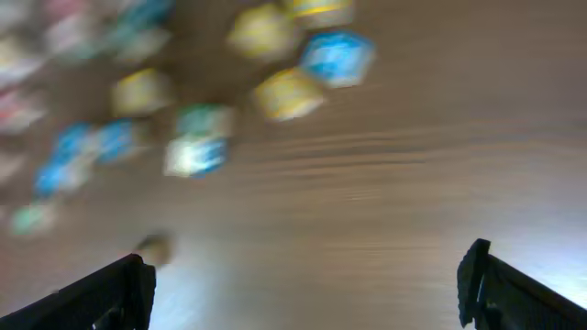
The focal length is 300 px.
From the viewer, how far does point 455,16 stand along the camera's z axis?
0.23 m

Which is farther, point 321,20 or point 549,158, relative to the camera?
point 321,20

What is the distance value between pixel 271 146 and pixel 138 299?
21.0cm

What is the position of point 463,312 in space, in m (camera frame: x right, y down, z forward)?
(0.053, 0.046, 0.091)

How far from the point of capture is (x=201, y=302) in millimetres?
324

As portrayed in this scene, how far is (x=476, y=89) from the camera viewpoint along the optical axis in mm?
227

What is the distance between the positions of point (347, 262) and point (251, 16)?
247 millimetres

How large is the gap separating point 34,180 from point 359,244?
44.2cm

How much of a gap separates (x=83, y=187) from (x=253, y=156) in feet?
0.81

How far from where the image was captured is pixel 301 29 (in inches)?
10.63

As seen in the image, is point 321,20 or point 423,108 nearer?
point 423,108

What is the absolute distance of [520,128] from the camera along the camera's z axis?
0.22 m

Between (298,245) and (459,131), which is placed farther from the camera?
(298,245)

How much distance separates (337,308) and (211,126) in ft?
0.67

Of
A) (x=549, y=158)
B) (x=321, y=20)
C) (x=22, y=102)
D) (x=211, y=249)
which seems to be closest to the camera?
(x=549, y=158)

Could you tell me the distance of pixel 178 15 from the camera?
31.5 centimetres

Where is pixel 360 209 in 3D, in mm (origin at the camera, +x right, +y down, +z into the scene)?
(61, 39, 261)

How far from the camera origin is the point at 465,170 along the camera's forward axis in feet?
0.76

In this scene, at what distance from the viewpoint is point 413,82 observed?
24.2cm

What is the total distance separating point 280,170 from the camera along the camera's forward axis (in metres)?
0.28

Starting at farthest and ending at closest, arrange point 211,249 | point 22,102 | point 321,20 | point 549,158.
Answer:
point 22,102 > point 211,249 > point 321,20 > point 549,158

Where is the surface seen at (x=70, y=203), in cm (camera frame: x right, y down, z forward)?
(-28.9, 5.2, 38.5)

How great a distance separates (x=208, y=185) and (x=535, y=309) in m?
0.28
